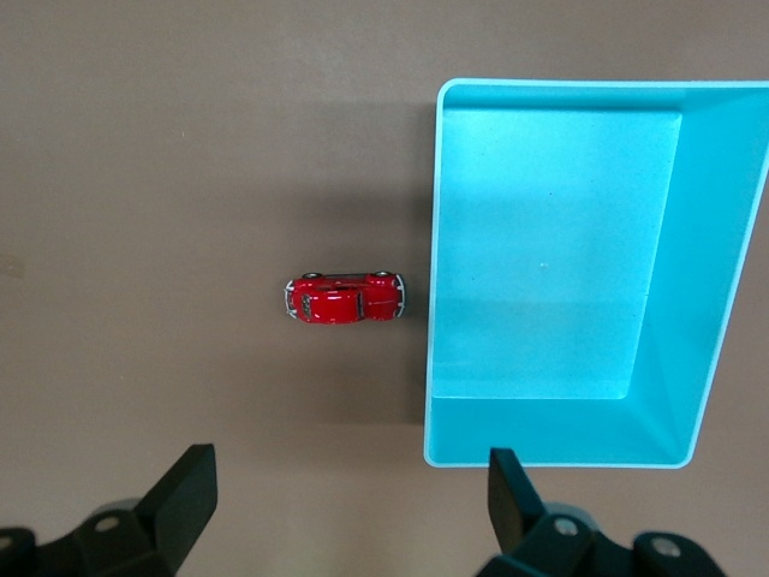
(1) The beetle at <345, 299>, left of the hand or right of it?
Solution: left
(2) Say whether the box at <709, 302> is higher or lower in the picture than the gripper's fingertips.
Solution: higher
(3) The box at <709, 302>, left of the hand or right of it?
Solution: right
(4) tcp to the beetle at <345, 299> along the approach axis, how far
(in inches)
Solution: approximately 10.6 inches
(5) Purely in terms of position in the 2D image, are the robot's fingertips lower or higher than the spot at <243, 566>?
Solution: higher
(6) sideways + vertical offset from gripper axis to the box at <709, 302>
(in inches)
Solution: 11.1 inches to the right and 0.9 inches up
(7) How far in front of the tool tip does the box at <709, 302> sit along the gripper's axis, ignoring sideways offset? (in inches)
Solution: approximately 8.8 inches
